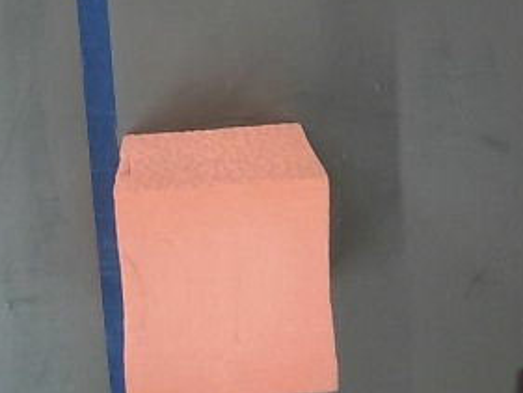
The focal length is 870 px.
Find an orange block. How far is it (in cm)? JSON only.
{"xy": [222, 209], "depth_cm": 23.5}
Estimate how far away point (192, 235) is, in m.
0.237
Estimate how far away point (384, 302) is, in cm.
30.0
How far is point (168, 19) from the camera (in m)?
0.281
